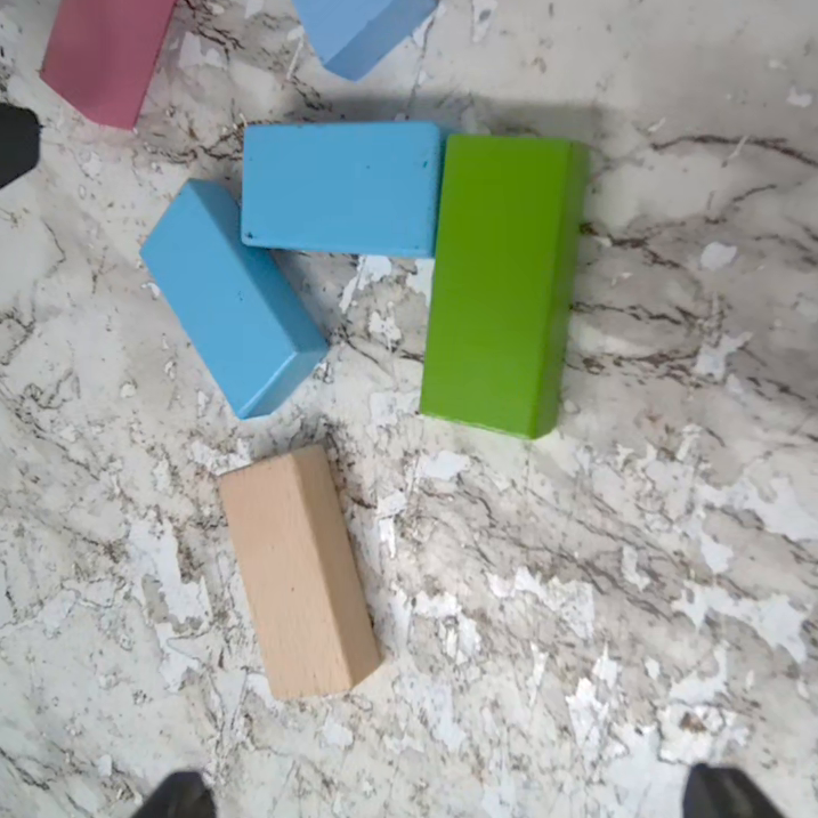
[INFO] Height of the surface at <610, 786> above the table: 0 millimetres
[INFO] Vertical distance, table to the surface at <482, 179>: 15 millimetres
